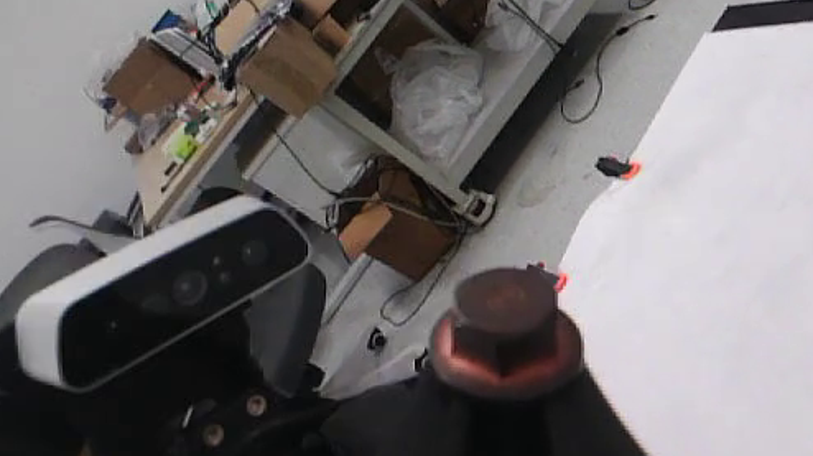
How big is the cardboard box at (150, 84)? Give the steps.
True size ≈ 26.7 cm
Edge pixels: (130, 109), (172, 58)
Size in the image = sqrt((172 - 130)^2 + (109 - 58)^2) = 66 px
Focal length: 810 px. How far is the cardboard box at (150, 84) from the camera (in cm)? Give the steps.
Distance = focal length * true size / size in the image = 810 * 26.7 / 66 = 327.7 cm
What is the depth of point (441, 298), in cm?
231.3
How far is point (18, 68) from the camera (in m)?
3.293
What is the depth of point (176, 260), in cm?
19.0
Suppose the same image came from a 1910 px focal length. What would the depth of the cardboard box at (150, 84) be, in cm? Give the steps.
Distance = focal length * true size / size in the image = 1910 * 26.7 / 66 = 772.7 cm
